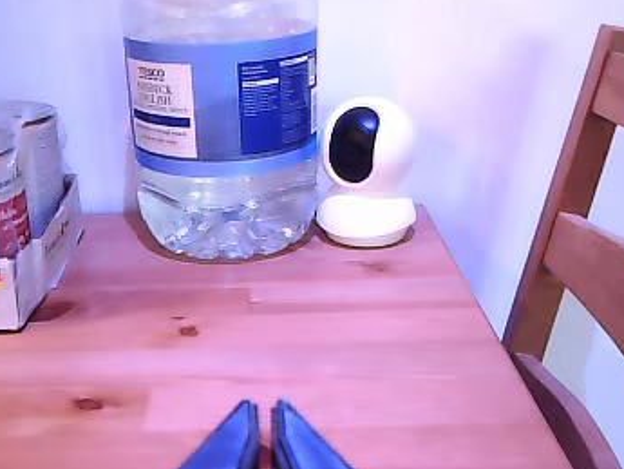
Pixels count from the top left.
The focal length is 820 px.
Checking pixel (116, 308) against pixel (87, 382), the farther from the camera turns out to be pixel (116, 308).
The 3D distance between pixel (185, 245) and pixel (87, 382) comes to 184 mm.
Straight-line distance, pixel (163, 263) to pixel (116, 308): 95 mm.
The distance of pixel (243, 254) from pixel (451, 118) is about 222 mm.
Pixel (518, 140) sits 743 mm from the camera.
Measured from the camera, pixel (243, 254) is 666 mm away.
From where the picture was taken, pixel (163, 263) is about 684 mm away.
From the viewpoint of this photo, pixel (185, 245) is 651 mm away.
